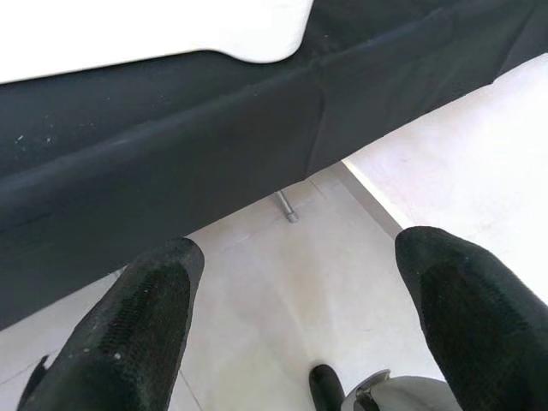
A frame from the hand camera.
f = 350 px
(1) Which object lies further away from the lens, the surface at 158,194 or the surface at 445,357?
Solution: the surface at 158,194
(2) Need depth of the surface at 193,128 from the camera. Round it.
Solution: 24 cm
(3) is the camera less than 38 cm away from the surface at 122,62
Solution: yes
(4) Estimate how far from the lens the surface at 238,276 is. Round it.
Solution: 87 cm
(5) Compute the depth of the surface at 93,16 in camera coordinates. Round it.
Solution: 19 cm
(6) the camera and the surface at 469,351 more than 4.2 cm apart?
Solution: yes
